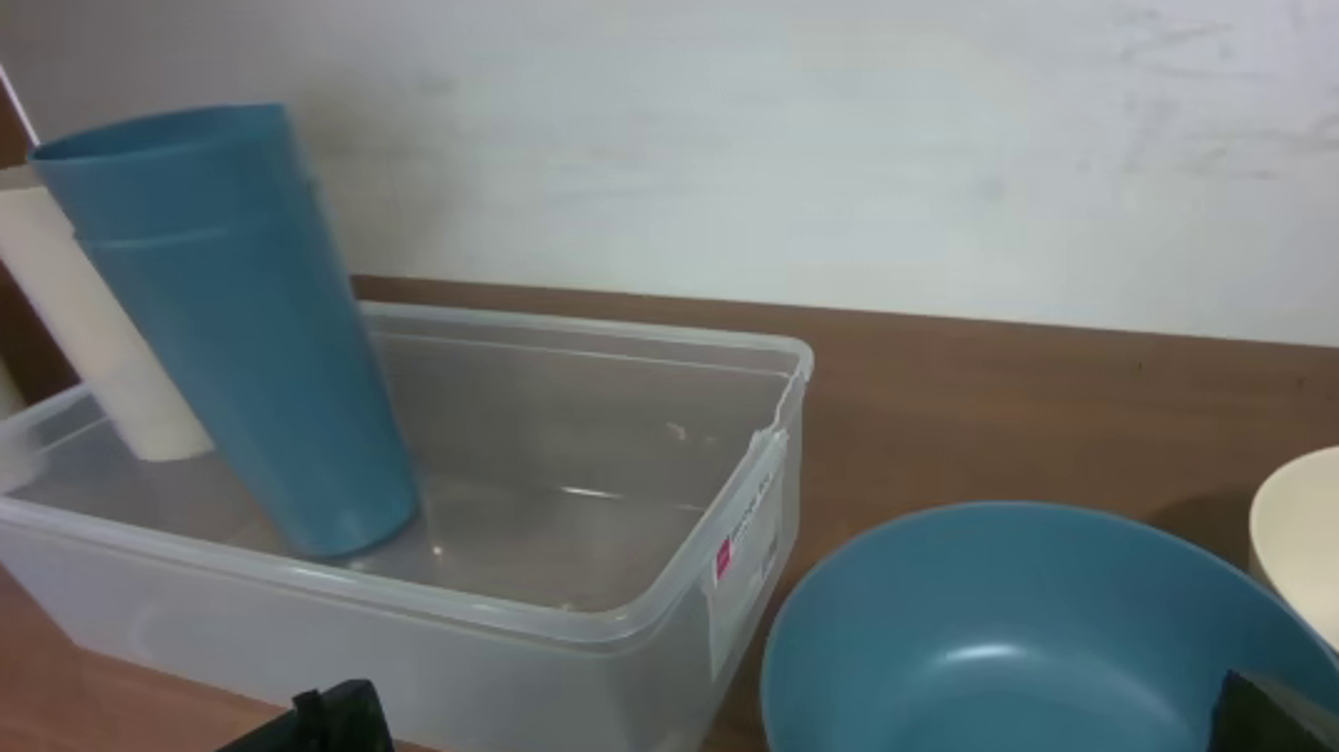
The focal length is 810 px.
the blue cup at (228, 291) breadth - 8.5 cm
viewer distance to the blue cup at (228, 291) - 32.1 cm
length (the blue cup at (228, 291)) - 16.6 cm
Euclidean the blue cup at (228, 291)–the container at (545, 620) - 21.2 cm
farther target (the container at (545, 620), the blue bowl at (1005, 645)) - the blue bowl
